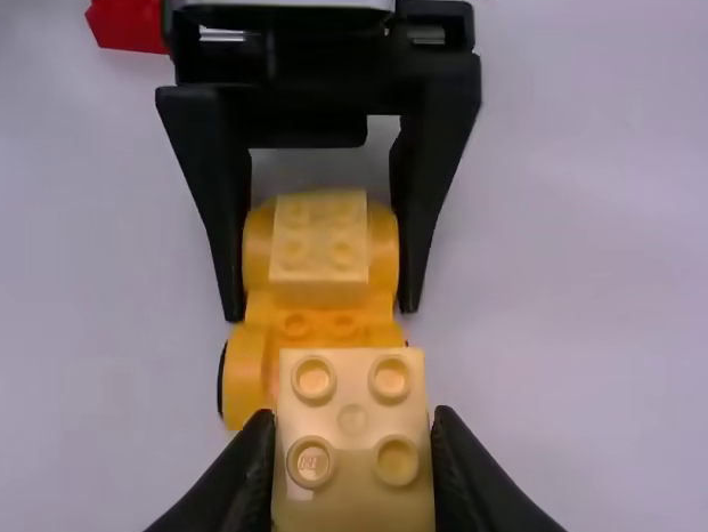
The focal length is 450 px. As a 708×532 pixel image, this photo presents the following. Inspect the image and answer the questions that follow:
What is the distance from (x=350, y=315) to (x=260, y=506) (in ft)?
0.25

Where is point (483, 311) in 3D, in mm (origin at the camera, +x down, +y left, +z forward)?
(18, -52, 180)

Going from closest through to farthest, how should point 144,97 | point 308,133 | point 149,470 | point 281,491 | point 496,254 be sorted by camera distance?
point 281,491 → point 149,470 → point 308,133 → point 496,254 → point 144,97

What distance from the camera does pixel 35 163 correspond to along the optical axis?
0.21m

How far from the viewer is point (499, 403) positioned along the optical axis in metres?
0.16

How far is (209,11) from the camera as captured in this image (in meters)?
0.10

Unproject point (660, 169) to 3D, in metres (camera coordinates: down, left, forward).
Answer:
(-0.049, -0.156, 0.227)

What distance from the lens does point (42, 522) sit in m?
0.14

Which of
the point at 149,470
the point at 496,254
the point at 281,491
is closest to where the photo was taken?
the point at 281,491

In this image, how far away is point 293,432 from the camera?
3.54 inches

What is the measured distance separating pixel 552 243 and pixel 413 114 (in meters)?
0.10

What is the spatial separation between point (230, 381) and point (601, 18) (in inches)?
12.95

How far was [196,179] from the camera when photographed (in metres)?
0.14

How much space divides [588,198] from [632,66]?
12.0cm

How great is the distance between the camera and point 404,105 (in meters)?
0.14

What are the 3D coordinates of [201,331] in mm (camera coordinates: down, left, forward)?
(25, 58, 170)

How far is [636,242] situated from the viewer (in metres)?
0.20

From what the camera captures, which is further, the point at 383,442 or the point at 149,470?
the point at 149,470

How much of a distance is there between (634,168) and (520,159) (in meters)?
0.06

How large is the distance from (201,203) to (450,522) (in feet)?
0.37

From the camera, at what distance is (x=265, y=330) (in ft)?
0.46

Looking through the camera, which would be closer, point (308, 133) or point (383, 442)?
point (383, 442)
